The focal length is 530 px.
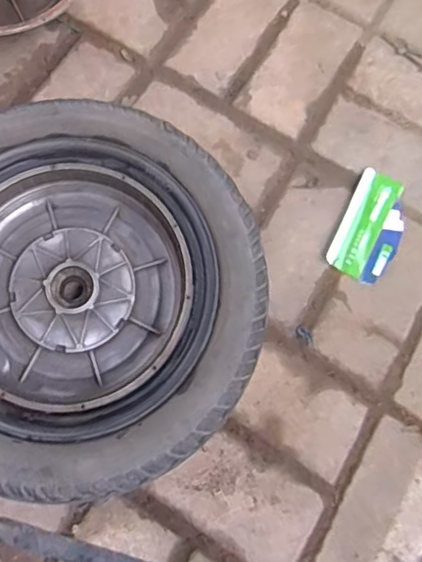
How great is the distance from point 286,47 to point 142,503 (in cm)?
52.5

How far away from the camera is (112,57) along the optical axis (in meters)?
0.60

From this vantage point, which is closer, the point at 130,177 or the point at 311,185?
the point at 130,177

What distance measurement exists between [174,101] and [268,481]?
16.25 inches

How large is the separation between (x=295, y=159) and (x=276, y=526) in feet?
1.23

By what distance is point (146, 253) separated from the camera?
20.90 inches

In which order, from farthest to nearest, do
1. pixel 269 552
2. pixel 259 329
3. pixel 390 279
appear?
1. pixel 390 279
2. pixel 269 552
3. pixel 259 329

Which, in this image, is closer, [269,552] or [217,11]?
[269,552]

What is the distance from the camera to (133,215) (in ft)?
1.75

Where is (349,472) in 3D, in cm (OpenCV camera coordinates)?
(12.9, 17.9, 54.9)

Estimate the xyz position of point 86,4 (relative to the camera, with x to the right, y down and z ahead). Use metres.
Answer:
(-0.150, -0.335, 0.599)

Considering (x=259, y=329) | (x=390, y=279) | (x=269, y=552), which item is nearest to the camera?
(x=259, y=329)

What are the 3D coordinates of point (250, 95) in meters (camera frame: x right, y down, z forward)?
(0.045, -0.219, 0.611)

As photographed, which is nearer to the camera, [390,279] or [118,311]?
[118,311]

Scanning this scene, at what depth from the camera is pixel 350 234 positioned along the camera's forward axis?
1.945 feet

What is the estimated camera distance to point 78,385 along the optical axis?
0.50 m

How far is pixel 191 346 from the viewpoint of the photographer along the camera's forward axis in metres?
0.47

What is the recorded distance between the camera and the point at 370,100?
63.0 cm

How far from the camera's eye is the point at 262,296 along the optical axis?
478 millimetres

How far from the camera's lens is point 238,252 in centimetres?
47.9

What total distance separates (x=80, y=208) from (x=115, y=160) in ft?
0.24

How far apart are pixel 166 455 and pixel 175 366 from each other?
7.1 centimetres

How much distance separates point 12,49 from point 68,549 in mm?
530
